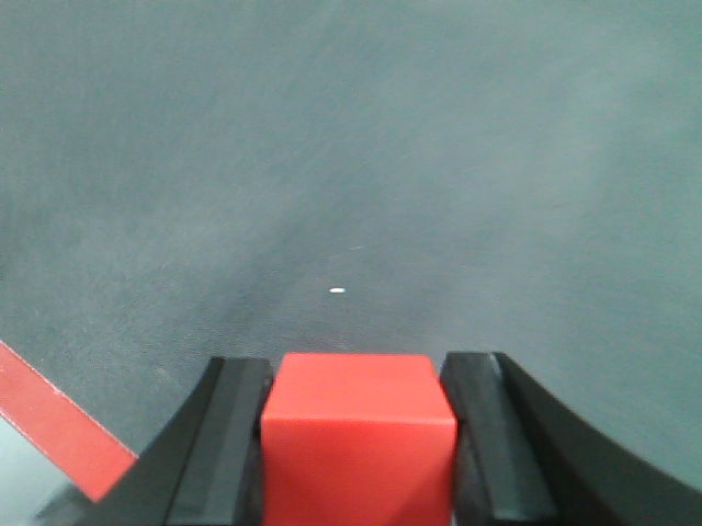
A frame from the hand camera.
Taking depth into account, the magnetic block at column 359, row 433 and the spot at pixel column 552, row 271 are 32.2cm apart.
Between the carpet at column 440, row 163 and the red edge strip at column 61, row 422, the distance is 30.7cm.
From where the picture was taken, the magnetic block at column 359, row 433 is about 9.3cm away.
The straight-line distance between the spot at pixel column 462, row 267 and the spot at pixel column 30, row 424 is 28.7cm.
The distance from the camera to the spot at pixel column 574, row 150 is 43.0cm.
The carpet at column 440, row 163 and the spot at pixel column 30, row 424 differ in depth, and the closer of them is the spot at pixel column 30, row 424.
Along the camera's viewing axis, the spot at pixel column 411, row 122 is 43.4cm out.
